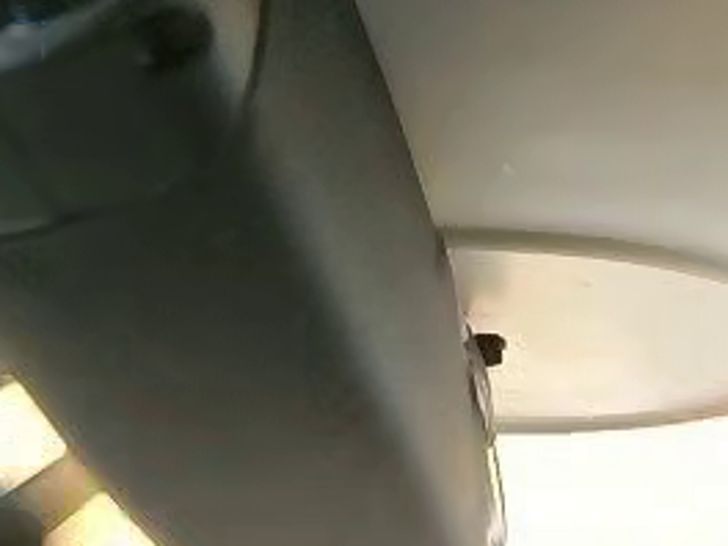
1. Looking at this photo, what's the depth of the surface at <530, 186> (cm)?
Somewhere near 9.3cm.
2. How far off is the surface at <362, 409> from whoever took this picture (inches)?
Depth: 2.8in.
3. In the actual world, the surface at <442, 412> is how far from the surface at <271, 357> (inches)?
Around 0.8in.
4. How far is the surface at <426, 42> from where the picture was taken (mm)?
That's 87mm.
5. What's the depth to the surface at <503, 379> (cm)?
Depth: 14.1cm.
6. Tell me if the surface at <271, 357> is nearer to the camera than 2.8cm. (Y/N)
N
